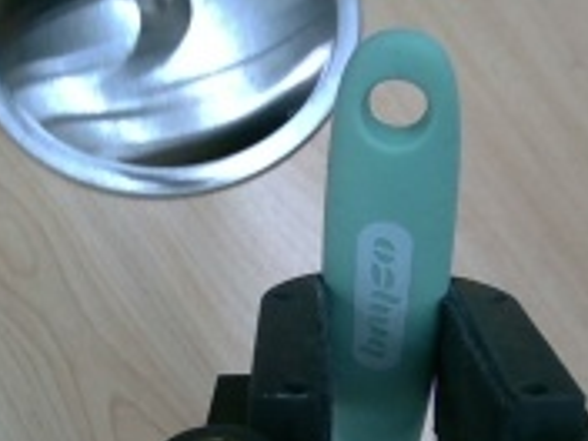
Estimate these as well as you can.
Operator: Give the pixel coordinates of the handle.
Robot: x=382, y=305
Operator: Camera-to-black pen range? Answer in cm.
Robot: No black pen visible.
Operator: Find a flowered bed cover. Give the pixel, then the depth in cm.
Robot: Not in the image.
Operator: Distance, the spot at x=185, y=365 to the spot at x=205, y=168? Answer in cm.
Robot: 7.1
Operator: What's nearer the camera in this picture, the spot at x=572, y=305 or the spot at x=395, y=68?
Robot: spot at x=395, y=68
